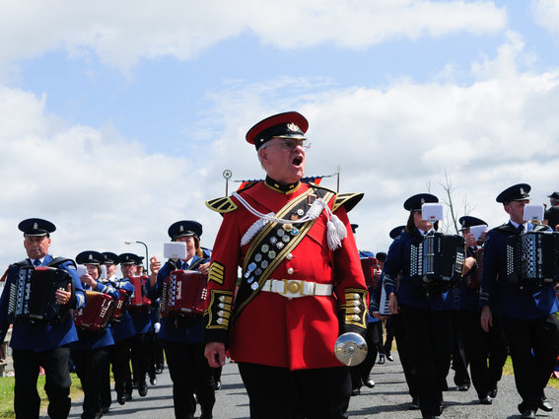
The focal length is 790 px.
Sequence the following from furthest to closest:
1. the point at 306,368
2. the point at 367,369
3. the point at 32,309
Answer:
the point at 367,369 > the point at 32,309 > the point at 306,368

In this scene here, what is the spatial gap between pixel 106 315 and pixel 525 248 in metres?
5.92

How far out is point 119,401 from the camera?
13219mm

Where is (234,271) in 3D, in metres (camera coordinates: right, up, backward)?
(-0.28, -0.39, -4.93)

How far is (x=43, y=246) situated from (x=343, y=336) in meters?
5.36

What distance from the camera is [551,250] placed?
8545mm

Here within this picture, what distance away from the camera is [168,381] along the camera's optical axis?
1872 cm

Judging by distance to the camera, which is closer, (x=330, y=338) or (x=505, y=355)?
(x=330, y=338)

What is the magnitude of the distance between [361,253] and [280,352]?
970cm

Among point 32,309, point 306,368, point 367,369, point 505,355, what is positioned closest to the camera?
point 306,368

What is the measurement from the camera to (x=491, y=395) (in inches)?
414

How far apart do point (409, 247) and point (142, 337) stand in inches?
291

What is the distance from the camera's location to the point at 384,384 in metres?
13.8

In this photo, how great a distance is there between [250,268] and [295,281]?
307 mm

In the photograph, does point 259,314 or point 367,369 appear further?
point 367,369

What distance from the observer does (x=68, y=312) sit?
28.7 feet

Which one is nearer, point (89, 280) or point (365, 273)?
point (89, 280)

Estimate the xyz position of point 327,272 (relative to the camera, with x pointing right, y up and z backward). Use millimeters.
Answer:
(299, -390, -4871)

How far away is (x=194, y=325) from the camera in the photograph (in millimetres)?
9495

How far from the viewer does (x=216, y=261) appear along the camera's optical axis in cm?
494

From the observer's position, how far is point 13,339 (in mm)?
8565

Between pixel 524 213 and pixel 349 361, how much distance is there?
16.1 feet

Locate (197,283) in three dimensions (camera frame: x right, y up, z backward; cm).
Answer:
(-100, -90, -964)
